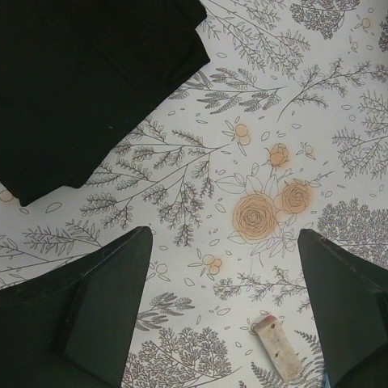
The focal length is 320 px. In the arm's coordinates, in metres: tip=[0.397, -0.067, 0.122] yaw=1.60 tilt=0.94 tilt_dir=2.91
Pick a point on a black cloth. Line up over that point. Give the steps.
Black cloth: pixel (80, 80)
Going straight down, the gripper lands at: (182, 223)
Error right in the image ≈ -0.071 m
Error up in the image ≈ 0.096 m
Image right, in the arm's axes = (cos(yaw), sin(yaw)) = (cos(1.60), sin(1.60)) = (-0.029, 1.000)
Image up, in the arm's axes = (-sin(yaw), cos(yaw)) = (-1.000, -0.029)
Move = error right * image right + error up * image up = -0.071 * (-0.029, 1.000) + 0.096 * (-1.000, -0.029) = (-0.094, -0.074) m
Target = tip + move = (0.397, -0.067) + (-0.094, -0.074) = (0.303, -0.141) m
Distance to move = sqrt((-0.094)^2 + (-0.074)^2) = 0.120 m
Lined up already (within 0.02 m)? 0.120 >= 0.02, so no
